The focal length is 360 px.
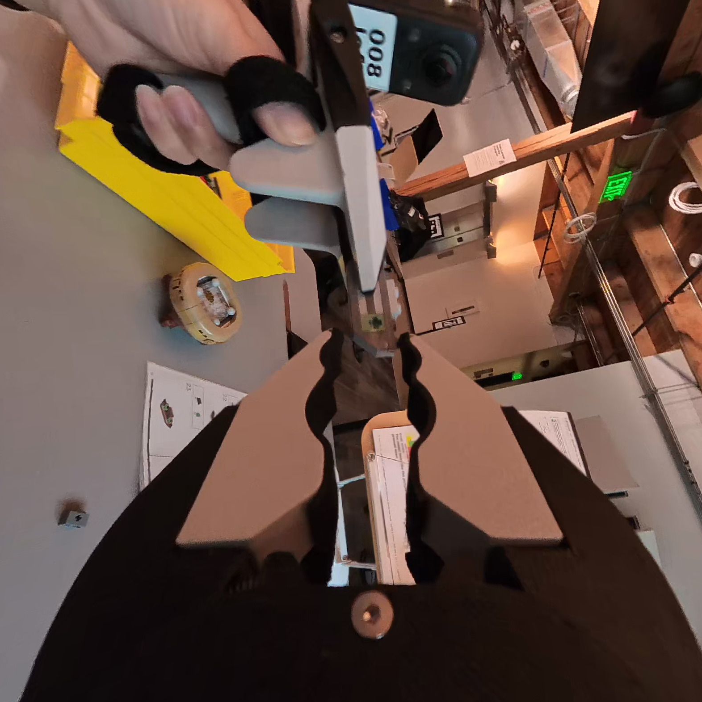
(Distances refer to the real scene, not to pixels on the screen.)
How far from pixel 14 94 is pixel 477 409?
493 millimetres

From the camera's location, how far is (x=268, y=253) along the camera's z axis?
53.2cm

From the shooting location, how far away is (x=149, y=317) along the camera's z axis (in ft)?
1.406

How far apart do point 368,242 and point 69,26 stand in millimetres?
164

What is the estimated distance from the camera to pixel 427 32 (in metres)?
0.196

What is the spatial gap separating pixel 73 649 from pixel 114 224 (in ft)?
1.511

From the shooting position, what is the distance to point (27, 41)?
0.385m

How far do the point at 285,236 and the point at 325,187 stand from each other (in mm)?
39

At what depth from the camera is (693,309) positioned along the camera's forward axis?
344.4cm

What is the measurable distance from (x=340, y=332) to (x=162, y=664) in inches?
4.03

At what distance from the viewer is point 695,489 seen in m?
3.206

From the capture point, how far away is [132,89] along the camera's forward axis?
17.5 cm

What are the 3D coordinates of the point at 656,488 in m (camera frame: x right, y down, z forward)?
(3.286, 1.473, 3.557)

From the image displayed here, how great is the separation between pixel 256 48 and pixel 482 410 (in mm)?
174

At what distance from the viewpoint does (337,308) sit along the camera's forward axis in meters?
3.454

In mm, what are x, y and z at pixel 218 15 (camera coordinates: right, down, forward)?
(-52, -134, 153)

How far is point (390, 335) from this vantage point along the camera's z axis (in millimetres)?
146

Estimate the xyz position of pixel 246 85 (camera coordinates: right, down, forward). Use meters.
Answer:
(-0.039, -0.102, 0.146)
